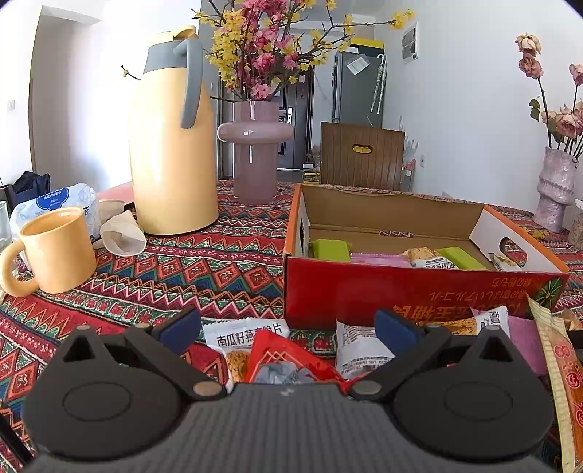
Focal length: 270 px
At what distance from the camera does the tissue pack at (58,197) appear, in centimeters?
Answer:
approximately 28.3 centimeters
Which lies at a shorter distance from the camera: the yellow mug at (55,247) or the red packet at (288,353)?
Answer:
the red packet
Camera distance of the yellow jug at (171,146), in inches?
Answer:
approximately 12.9 inches
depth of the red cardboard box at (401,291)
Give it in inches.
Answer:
approximately 7.7 inches
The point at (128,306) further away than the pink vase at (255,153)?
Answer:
no
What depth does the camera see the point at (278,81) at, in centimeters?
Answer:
approximately 45.8 centimeters
